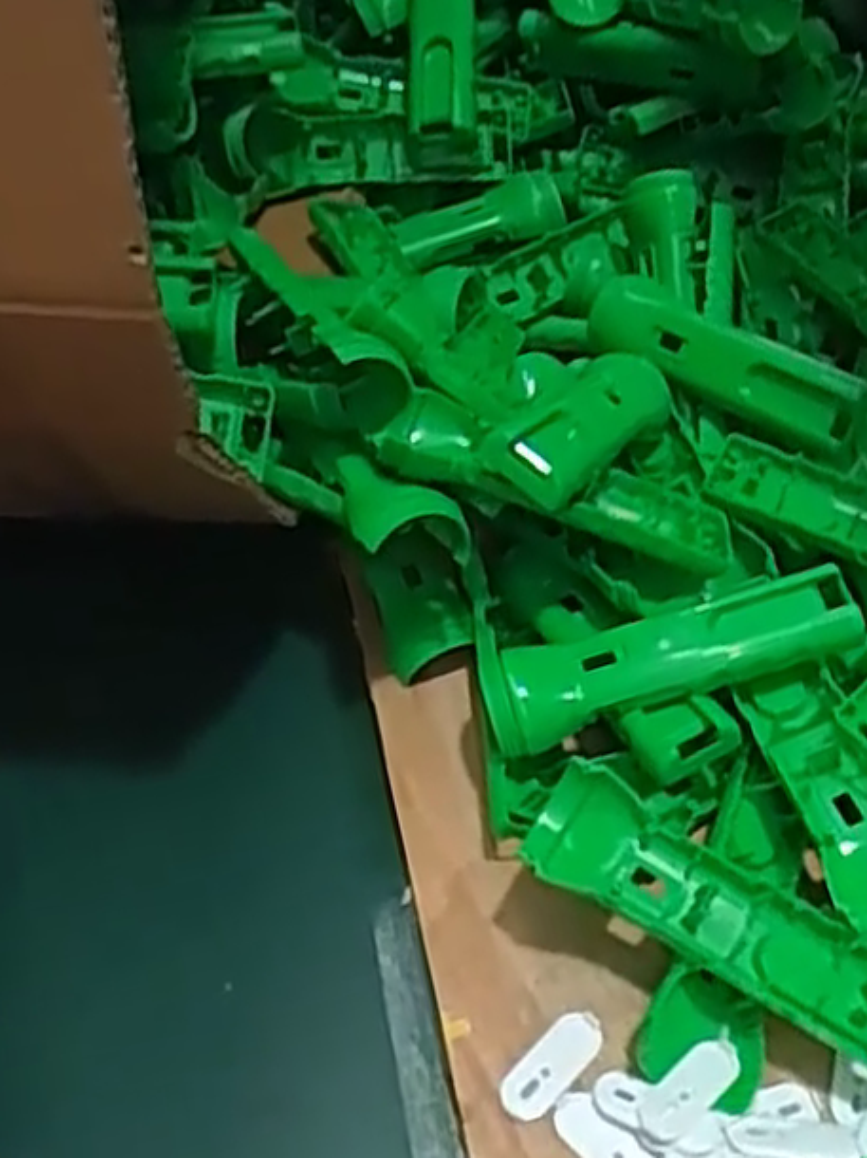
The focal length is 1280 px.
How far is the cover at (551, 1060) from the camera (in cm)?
50.8
